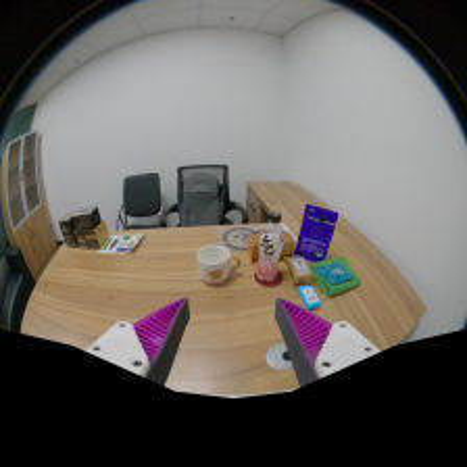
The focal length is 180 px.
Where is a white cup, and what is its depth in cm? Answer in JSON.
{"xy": [215, 265], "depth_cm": 46.8}
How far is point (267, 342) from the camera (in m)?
0.355
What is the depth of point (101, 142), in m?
1.350
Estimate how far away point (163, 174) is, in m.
1.699
